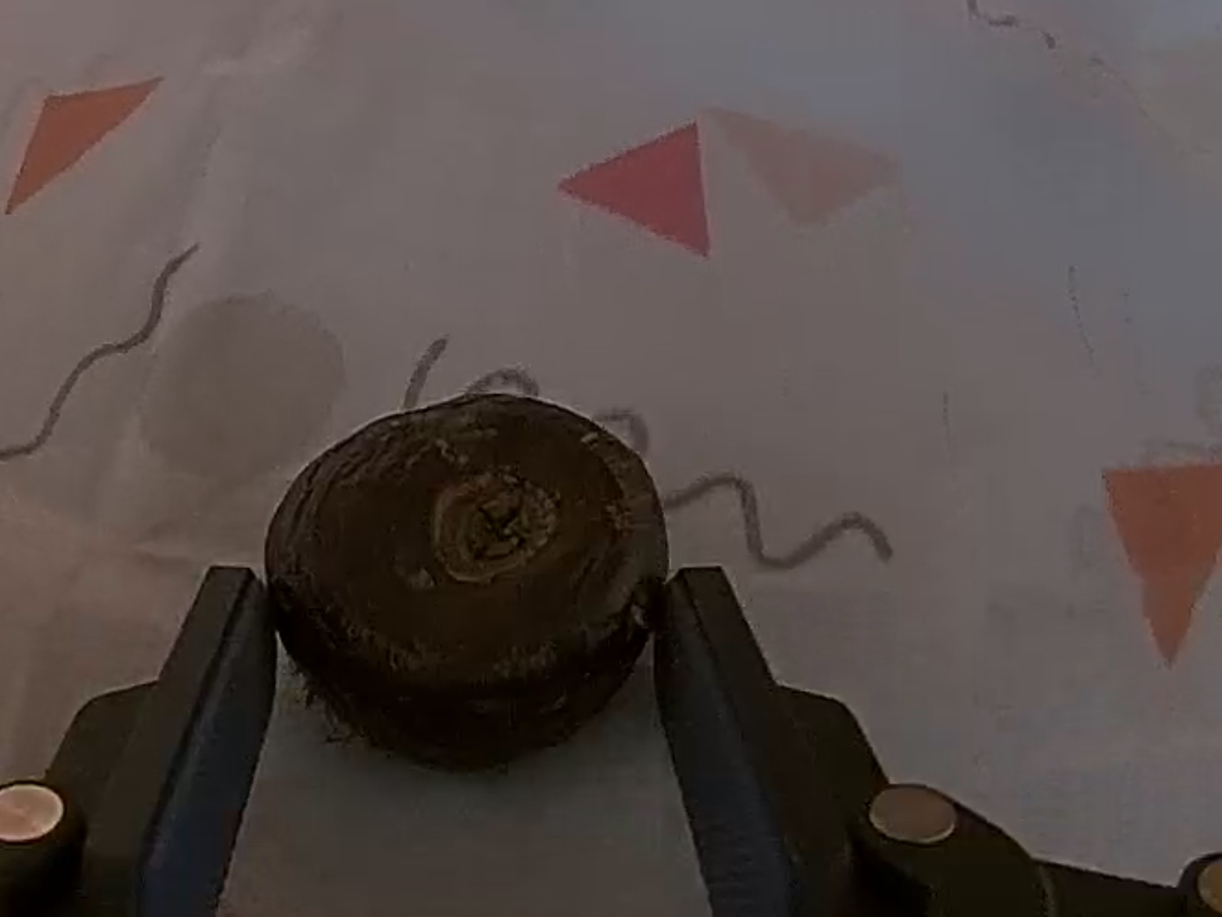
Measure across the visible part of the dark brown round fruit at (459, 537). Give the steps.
True size ≈ 4.1 cm
Opposite edges: (416, 409), (531, 752)
Size in pixels = √((531 − 416)² + (752 − 409)²) = 362 px
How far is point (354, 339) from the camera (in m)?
0.166
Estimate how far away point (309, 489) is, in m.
0.125
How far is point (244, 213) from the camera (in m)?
0.184
